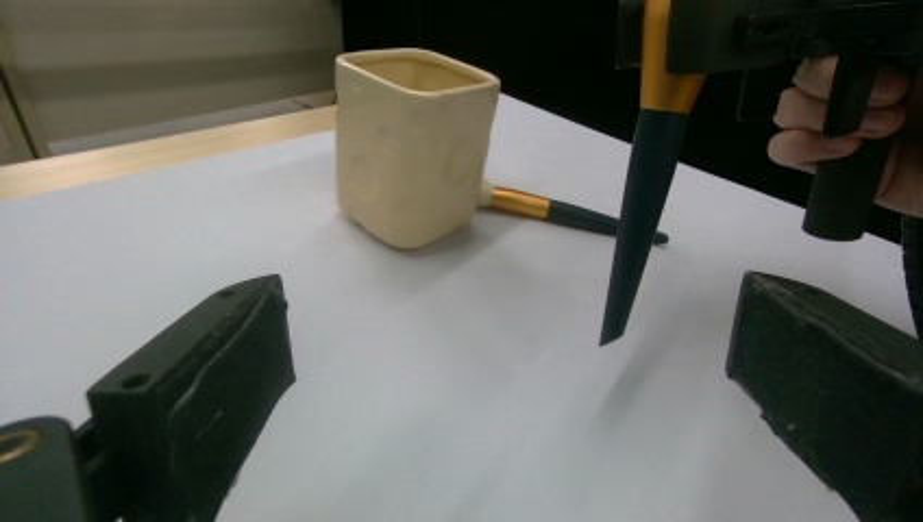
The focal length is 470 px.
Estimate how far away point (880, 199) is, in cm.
22.0
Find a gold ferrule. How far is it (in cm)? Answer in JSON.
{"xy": [667, 90], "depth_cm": 15.9}
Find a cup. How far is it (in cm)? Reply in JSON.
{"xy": [414, 96], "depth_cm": 25.3}
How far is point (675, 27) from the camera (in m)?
0.143
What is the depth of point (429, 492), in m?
0.189
